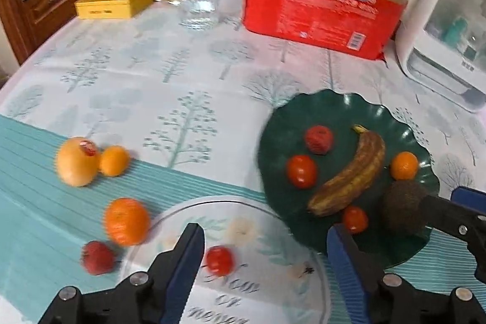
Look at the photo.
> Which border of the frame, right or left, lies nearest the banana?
right
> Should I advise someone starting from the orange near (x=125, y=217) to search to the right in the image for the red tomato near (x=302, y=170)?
yes
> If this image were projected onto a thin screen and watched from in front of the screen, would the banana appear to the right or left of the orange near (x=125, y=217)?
right
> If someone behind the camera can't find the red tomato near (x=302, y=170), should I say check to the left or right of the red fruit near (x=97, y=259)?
right
